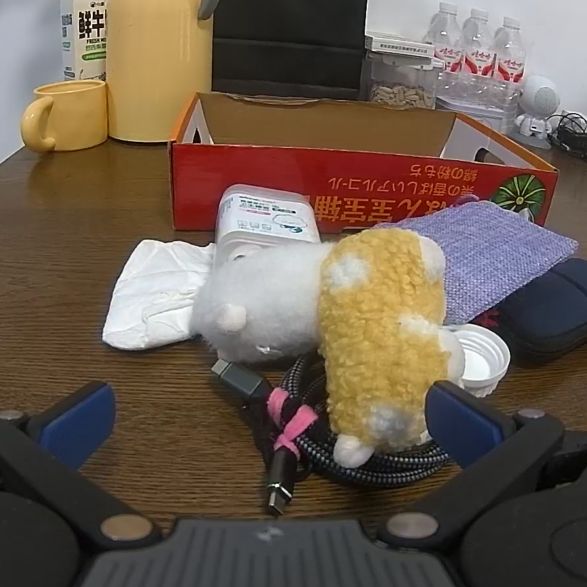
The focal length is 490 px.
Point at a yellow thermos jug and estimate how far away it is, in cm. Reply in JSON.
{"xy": [163, 3], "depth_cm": 50.8}
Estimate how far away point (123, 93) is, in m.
0.56
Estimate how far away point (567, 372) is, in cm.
24.9
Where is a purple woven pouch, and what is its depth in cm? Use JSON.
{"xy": [497, 251], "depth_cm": 25.2}
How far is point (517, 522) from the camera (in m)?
0.06
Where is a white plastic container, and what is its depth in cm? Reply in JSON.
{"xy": [253, 219], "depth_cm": 29.0}
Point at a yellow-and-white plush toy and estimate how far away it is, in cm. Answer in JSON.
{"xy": [388, 346], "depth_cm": 17.4}
